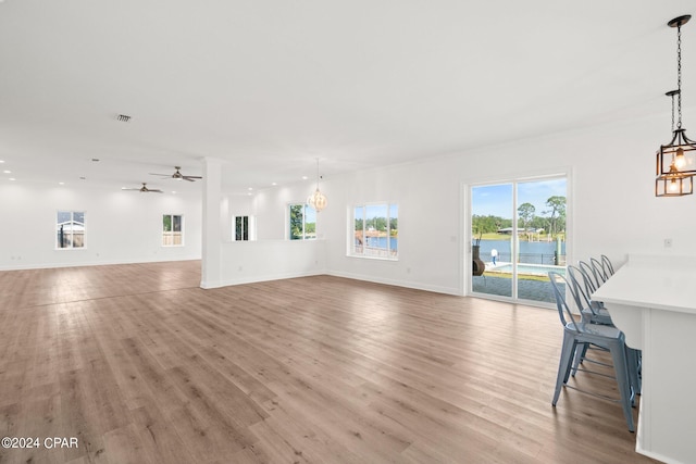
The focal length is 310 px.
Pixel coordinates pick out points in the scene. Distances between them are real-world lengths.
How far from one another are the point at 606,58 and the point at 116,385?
205 inches

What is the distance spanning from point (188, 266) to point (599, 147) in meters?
11.7

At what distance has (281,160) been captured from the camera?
282 inches

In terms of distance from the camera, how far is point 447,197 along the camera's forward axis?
6.54 metres

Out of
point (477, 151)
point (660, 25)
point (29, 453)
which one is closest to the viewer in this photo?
point (29, 453)

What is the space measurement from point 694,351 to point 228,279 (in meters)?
7.43

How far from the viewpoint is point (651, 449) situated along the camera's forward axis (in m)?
1.81

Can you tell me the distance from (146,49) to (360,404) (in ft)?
11.3

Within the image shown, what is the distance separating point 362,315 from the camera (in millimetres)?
4840

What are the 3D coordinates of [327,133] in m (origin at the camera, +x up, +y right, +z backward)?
(1.62, -0.33, -5.10)

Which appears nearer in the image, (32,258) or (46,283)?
(46,283)

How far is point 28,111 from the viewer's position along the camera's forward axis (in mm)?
4059

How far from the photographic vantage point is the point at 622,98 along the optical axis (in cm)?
369

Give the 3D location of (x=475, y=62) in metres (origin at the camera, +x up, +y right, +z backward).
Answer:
(1.59, 1.20, -2.92)

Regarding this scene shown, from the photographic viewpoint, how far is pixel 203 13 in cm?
225

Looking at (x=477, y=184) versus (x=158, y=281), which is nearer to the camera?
(x=477, y=184)

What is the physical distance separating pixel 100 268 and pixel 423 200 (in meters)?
10.7

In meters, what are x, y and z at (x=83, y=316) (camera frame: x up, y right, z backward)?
(-1.31, -4.09, -4.80)

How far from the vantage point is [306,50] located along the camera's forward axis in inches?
107

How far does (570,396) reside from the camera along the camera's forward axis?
2.51 metres

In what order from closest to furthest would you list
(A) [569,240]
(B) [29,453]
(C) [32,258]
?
1. (B) [29,453]
2. (A) [569,240]
3. (C) [32,258]

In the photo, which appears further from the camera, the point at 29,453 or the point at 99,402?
the point at 99,402

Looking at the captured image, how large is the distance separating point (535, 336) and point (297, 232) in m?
8.41
